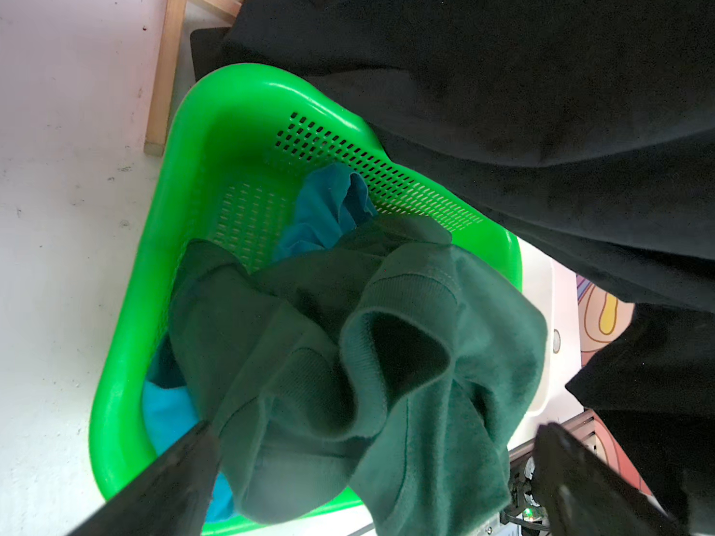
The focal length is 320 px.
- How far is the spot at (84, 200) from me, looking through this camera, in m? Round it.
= 0.23
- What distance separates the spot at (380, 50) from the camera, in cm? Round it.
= 21
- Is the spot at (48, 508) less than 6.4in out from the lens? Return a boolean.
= false
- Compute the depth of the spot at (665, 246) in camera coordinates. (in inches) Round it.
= 5
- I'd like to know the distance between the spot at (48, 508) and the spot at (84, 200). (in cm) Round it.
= 19
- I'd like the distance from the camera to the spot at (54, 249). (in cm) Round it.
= 22
